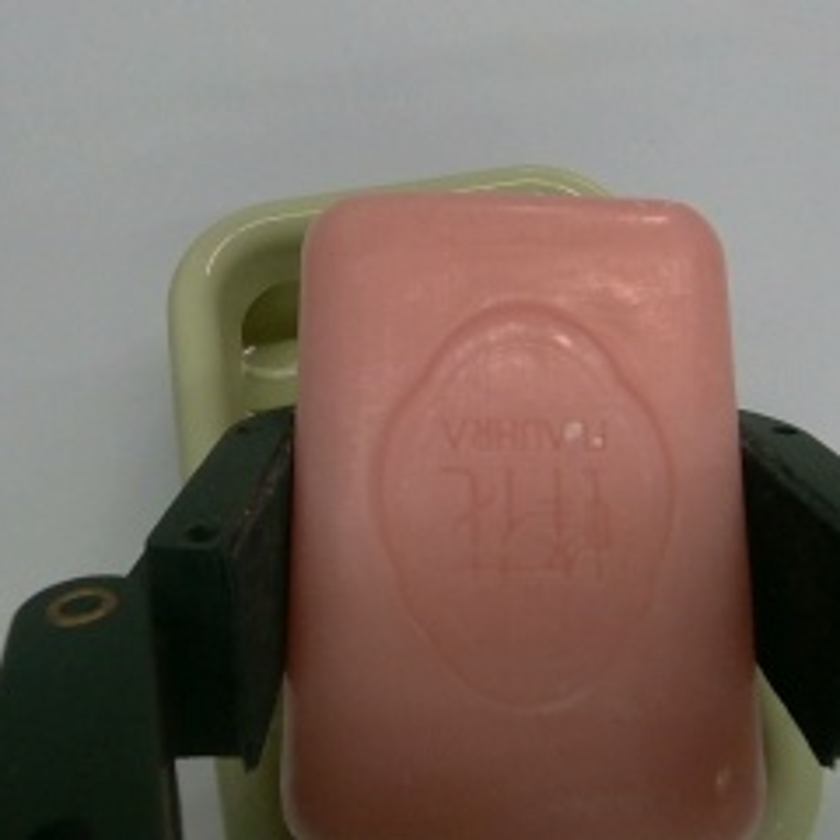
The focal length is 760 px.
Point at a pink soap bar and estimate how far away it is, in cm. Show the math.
Position in the image: (523, 670)
Edge pixels: (295, 518), (740, 518)
Span in the image = 740 - 295 = 445 px
Real span ≈ 4.8 cm
Depth = focal length * real span / span in the image = 760 * 4.8 / 445 = 8.2 cm
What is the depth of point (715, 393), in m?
0.085
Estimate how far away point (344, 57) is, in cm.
18.9
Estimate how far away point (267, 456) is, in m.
0.084
